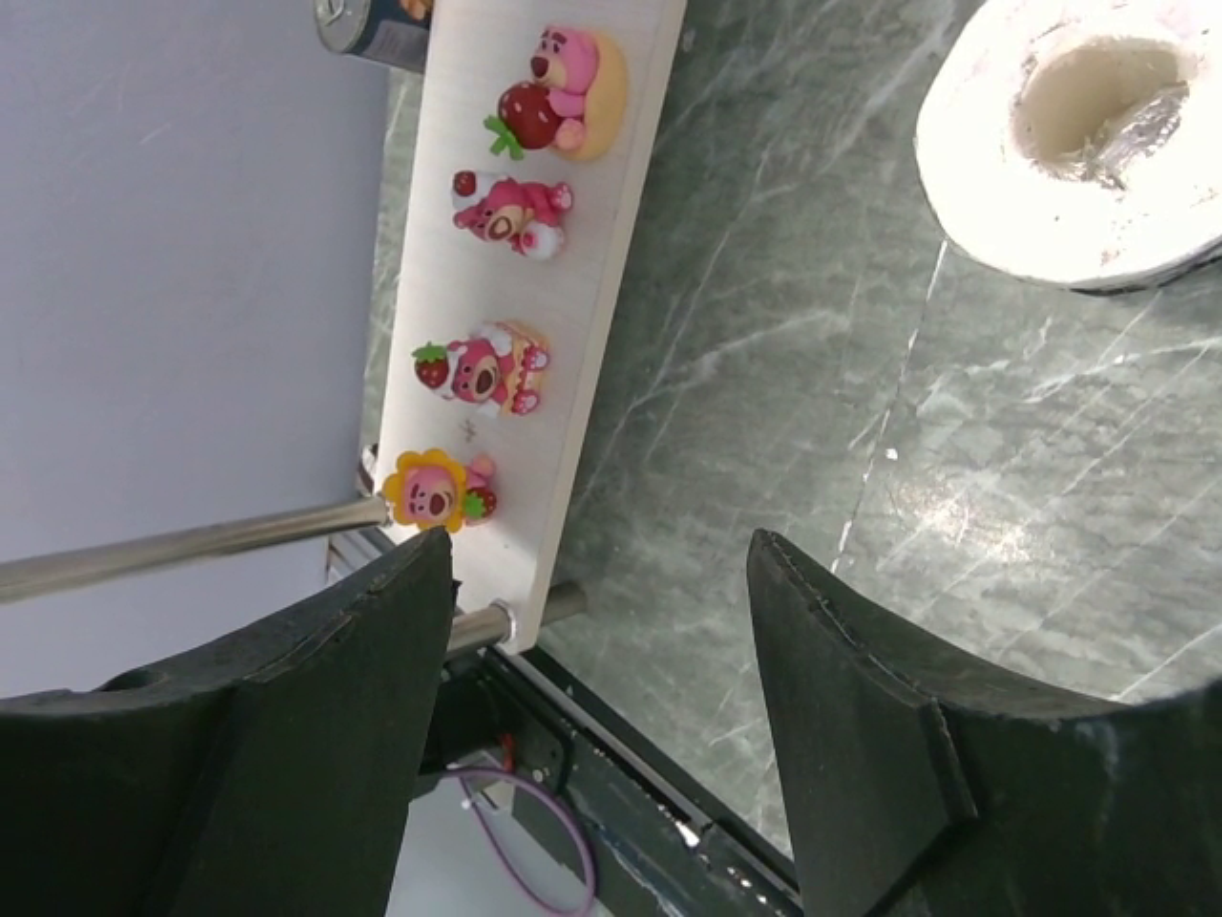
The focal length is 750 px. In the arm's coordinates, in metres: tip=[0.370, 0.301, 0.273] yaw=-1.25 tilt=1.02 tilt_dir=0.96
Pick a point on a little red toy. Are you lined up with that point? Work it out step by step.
Little red toy: pixel (489, 371)
Spot straight below the gripper: (1023, 443)
Gap right in the picture: about -0.244 m
Gap up in the picture: about 0.029 m
Picture right, in the arm's axes = (cos(yaw), sin(yaw)) = (cos(-1.25), sin(-1.25)) = (0.315, -0.949)
Picture up, in the arm's axes = (-sin(yaw), cos(yaw)) = (0.949, 0.315)
Move = gap right * picture right + gap up * picture up = -0.244 * (0.315, -0.949) + 0.029 * (0.949, 0.315) = (-0.049, 0.241) m
Goal = tip + move = (0.370, 0.301) + (-0.049, 0.241) = (0.321, 0.542) m
Distance to move = sqrt((-0.049)^2 + 0.241^2) = 0.246 m
Lined up (within 0.02 m)? 0.246 >= 0.02, so no
